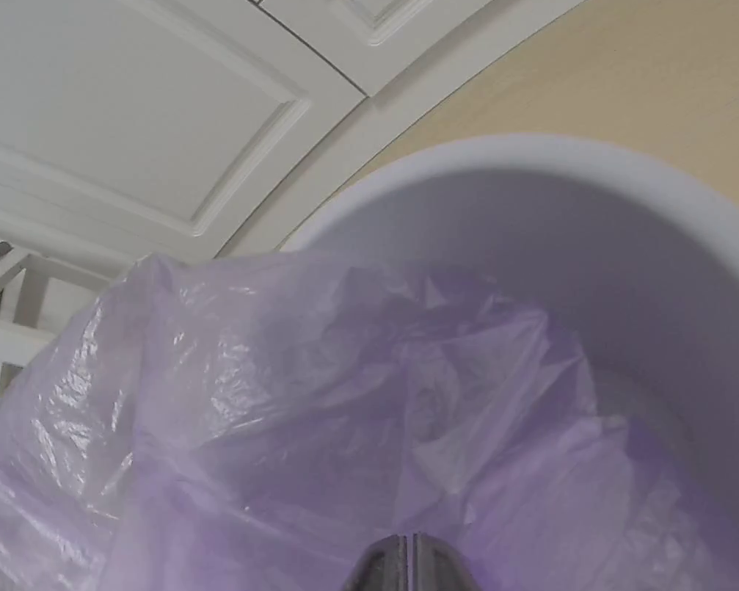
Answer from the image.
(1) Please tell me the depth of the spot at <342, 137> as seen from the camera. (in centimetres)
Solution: The camera sees the spot at <342, 137> at a depth of 53.5 cm.
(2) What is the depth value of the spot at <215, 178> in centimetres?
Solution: In camera coordinates, the spot at <215, 178> has a depth of 54.1 cm.
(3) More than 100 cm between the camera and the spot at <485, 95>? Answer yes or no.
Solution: No
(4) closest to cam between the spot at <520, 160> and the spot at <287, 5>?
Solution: In the depth comparison of the spot at <520, 160> and the spot at <287, 5>, the closer one is the spot at <520, 160>.
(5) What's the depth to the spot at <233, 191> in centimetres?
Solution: The spot at <233, 191> has a depth from the camera of 56.7 cm.
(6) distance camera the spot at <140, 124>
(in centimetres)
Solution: From the lens, the spot at <140, 124> is about 44.1 cm away.
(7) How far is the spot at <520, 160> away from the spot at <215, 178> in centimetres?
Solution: The 3D distance between the spot at <520, 160> and the spot at <215, 178> comes to 53.9 cm.
